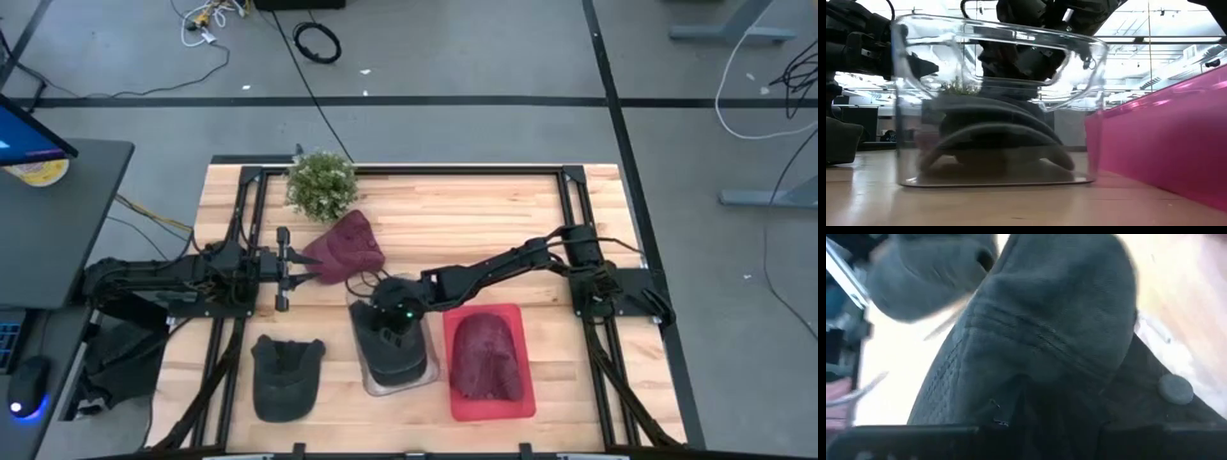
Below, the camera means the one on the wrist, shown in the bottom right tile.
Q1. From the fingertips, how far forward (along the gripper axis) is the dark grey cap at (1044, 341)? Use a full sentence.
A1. Looking down the gripper's axis, the fingertips are behind the dark grey cap at (1044, 341) by 2.4 cm.

